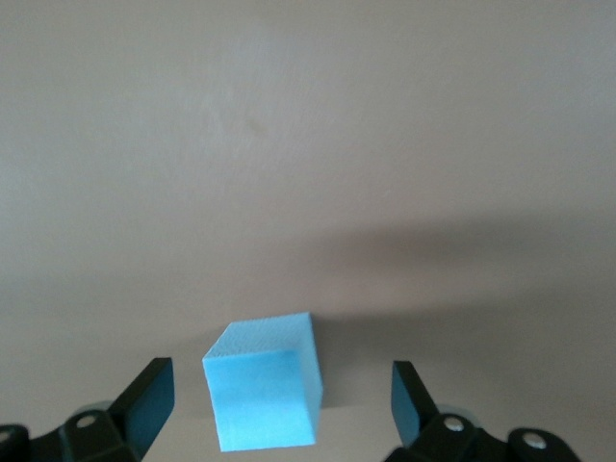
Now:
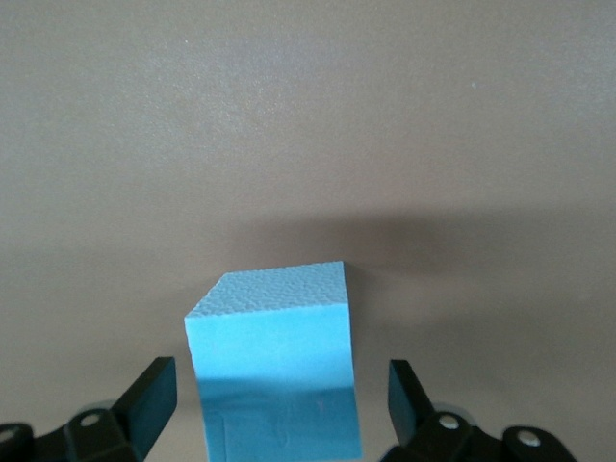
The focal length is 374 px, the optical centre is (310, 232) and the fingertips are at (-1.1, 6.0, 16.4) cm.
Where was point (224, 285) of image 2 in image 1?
[227, 332]
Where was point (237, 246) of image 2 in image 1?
[240, 290]
